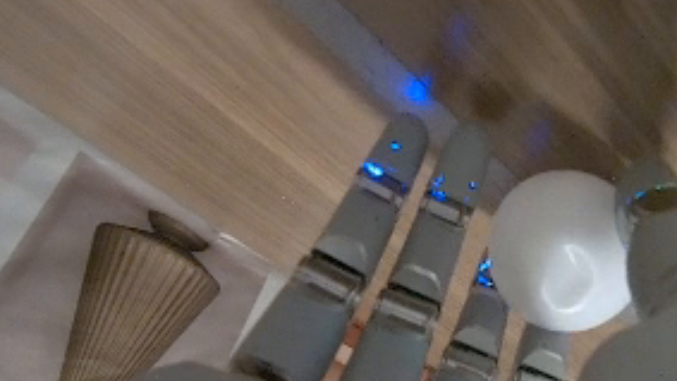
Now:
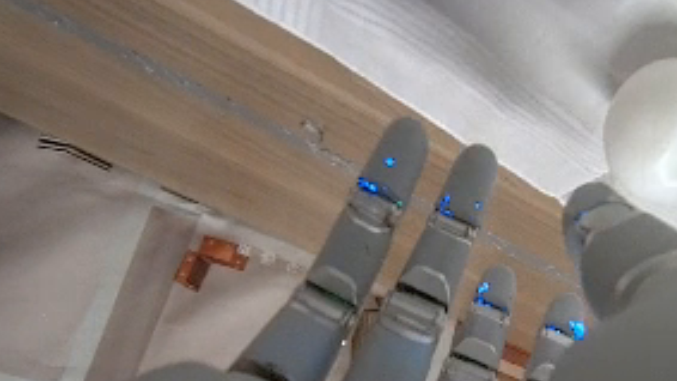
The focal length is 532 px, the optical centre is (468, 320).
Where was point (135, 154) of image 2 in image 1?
out of view
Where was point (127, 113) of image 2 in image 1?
out of view
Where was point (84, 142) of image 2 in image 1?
out of view
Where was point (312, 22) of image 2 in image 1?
out of view
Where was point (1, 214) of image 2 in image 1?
out of view
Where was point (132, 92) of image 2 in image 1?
out of view
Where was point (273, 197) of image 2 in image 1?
out of view
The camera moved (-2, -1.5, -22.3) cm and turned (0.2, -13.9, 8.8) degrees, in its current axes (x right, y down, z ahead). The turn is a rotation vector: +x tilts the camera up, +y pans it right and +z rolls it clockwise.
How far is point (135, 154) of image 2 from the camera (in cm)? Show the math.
Match in image 1: out of view, so can't triangulate
Depth by eye ≈ 48.5 cm
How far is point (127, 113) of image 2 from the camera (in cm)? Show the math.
Match in image 1: out of view, so can't triangulate
Depth by eye ≈ 39.9 cm
